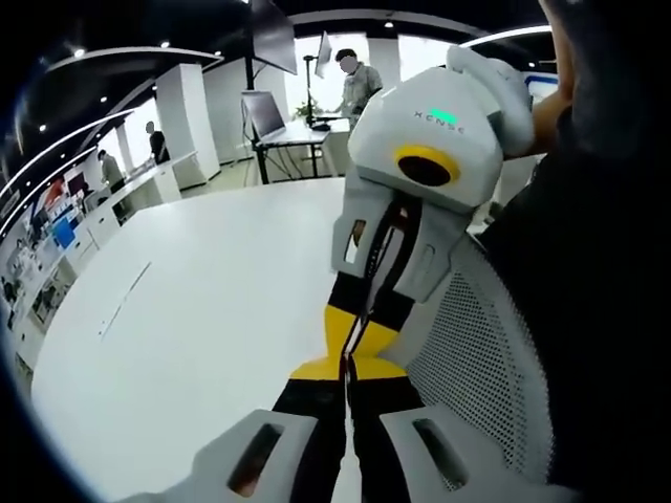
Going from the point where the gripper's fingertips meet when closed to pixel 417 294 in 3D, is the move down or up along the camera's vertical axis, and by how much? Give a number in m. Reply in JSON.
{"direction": "up", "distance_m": 0.023}

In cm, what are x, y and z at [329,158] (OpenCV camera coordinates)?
(-11.2, -85.5, 190.6)

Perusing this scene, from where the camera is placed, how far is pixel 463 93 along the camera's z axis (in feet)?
0.228

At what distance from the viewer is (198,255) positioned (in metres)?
0.472

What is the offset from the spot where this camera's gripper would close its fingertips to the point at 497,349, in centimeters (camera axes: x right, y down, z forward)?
(12.9, 2.8, 1.1)

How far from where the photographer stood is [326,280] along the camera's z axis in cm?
38.5

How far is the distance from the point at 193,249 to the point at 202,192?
3.484 m

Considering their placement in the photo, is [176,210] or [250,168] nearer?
[176,210]

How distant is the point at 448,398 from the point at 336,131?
207.6cm

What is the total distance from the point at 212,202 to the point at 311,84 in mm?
1361

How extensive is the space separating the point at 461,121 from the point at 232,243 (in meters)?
0.535

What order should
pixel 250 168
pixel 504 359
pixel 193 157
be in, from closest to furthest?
pixel 504 359 < pixel 193 157 < pixel 250 168

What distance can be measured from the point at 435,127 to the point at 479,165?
2.4cm

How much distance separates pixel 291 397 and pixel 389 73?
448.4 cm

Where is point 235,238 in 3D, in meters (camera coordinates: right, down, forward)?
(-0.269, -0.035, 0.516)

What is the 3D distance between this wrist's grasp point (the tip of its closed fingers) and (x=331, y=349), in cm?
2.9

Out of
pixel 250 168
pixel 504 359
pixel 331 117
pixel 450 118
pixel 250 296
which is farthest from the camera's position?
pixel 250 168

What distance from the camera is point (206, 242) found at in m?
0.512

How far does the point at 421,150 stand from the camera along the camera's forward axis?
0.260 feet

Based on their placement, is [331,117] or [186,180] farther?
[186,180]

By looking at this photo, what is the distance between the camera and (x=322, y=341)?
0.291 m

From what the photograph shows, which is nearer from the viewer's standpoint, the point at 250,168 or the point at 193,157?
the point at 193,157

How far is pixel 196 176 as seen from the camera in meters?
3.397

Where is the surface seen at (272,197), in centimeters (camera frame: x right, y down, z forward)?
(-23.0, -18.1, 69.3)

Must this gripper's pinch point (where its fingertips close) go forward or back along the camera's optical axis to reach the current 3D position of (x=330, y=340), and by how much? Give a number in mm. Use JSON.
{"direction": "forward", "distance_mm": 21}

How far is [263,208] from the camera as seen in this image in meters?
0.634

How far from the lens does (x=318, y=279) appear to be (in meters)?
0.388
